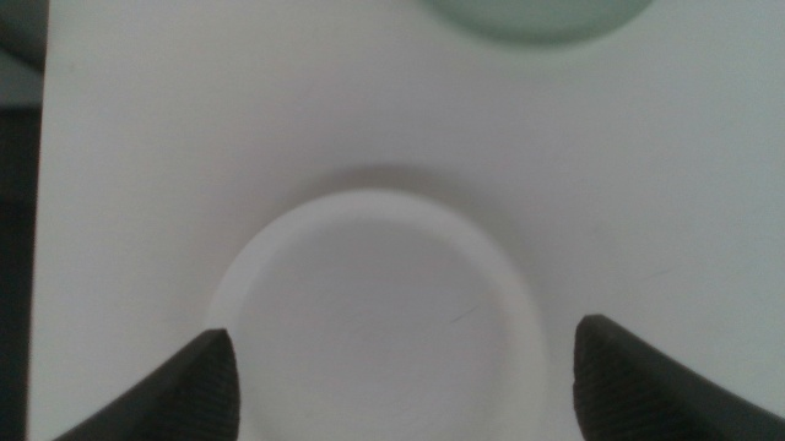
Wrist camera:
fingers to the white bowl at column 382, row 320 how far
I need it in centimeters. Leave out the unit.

20.1

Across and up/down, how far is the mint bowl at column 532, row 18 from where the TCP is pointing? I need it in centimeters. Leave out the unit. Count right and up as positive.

[+8.3, +5.9]

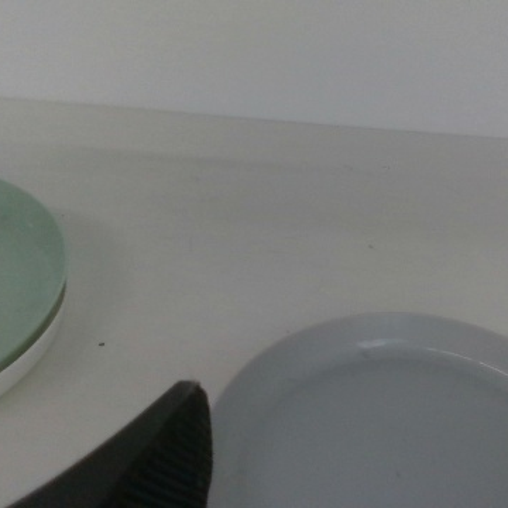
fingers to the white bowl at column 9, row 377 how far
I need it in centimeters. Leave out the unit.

25.7

